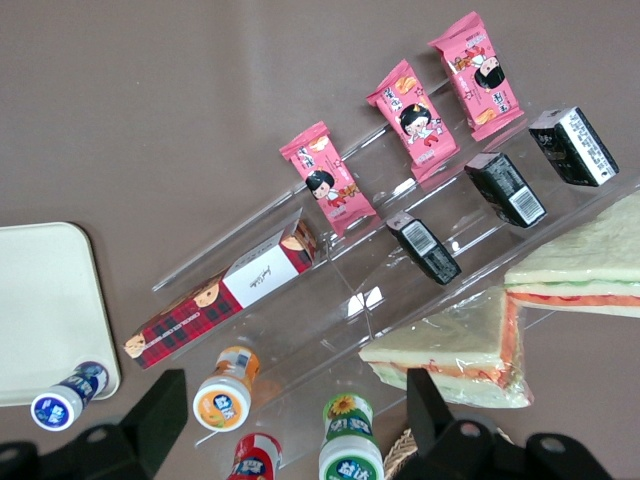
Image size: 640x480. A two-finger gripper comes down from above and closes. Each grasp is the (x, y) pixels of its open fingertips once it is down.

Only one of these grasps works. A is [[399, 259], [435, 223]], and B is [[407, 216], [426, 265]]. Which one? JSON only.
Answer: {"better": "A", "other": "too_narrow"}

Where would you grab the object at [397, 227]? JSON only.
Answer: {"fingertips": [[401, 261], [441, 229]]}

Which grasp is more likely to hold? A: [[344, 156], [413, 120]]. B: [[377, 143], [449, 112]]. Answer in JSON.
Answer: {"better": "B", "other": "finger_hits_object"}

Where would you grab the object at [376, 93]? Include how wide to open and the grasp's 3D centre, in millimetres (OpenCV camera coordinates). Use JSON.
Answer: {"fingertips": [[385, 141], [436, 106]], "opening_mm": 69, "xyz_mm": [99, -134, 444]}

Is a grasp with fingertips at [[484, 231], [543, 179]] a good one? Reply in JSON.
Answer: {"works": true}

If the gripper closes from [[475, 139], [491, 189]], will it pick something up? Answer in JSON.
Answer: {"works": false, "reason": "finger_hits_object"}

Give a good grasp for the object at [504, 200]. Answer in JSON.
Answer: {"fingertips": [[476, 221], [527, 160]]}

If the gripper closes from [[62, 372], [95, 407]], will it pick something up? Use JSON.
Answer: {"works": true}

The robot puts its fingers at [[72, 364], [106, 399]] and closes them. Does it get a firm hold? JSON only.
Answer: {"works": false, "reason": "slips"}

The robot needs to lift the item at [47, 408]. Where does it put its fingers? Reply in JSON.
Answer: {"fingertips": [[48, 378], [89, 417]]}

